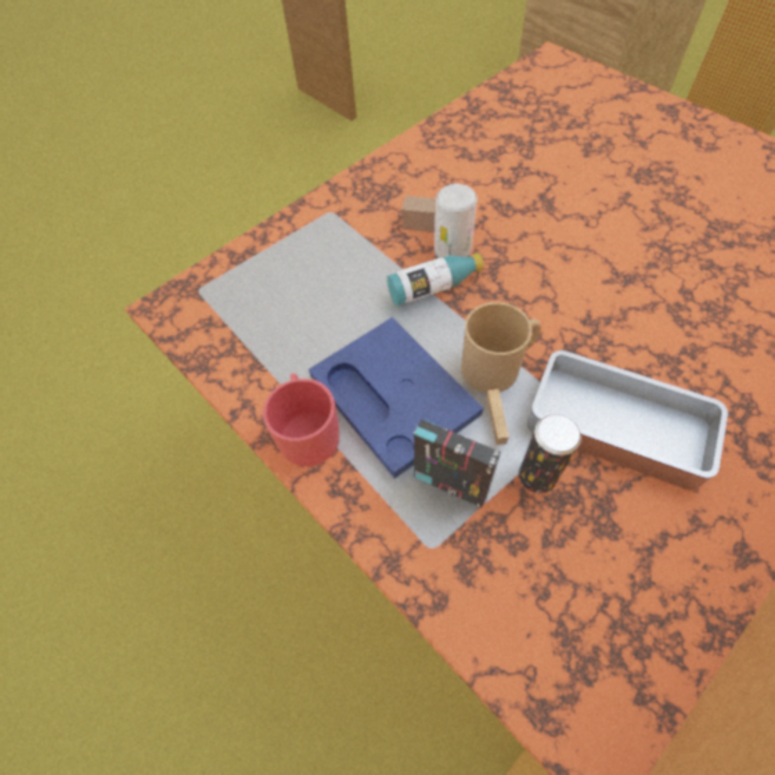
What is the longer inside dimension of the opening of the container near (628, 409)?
About 9.1 inches
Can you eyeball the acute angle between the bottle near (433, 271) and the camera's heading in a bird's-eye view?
About 73°
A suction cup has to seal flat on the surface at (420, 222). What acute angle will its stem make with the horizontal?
About 0°
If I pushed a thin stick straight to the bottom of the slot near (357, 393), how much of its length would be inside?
About 0.7 inches
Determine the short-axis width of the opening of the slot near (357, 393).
About 1.9 inches
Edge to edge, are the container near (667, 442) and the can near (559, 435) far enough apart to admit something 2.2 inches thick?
Nope
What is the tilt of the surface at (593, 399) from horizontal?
About 0°
